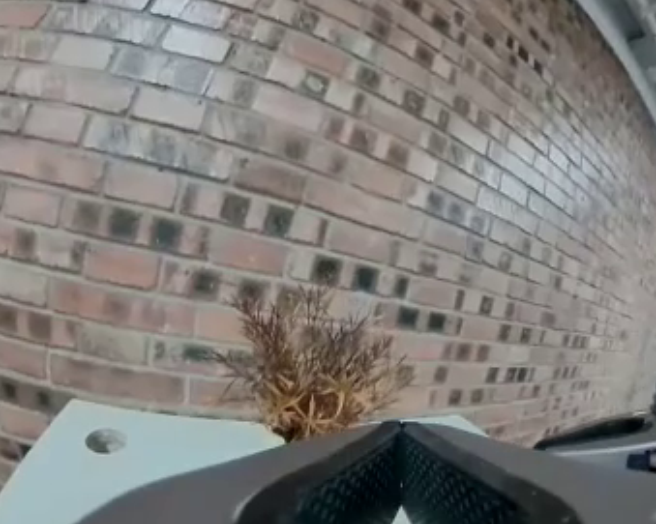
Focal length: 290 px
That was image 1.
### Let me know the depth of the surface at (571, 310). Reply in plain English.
About 29.4 inches from the camera.

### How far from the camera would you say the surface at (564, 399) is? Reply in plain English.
The surface at (564, 399) sits about 30.7 inches away.

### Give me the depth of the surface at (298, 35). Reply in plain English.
About 18.2 inches from the camera.

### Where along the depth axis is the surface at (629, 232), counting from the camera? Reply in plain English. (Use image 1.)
It's roughly 34.5 inches from the lens.

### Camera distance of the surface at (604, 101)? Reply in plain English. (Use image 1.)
Its depth is about 30.4 inches.

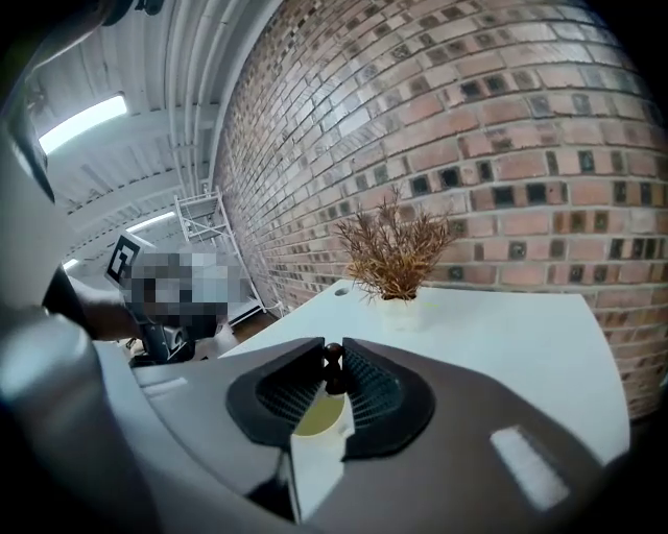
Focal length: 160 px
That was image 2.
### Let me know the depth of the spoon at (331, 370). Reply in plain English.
Approximately 3.9 inches.

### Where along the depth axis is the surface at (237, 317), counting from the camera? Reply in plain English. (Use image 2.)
It's about 79.8 inches away.

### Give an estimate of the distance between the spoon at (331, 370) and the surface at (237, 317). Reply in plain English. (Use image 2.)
That's roughly 99.0 inches.

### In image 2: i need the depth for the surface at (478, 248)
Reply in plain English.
It's about 11.8 inches away.

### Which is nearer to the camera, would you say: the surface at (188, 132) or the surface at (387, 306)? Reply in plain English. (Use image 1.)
The surface at (188, 132) is closer to the camera.

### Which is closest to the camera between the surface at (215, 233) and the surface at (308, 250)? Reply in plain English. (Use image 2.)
The surface at (308, 250) is the nearer one.

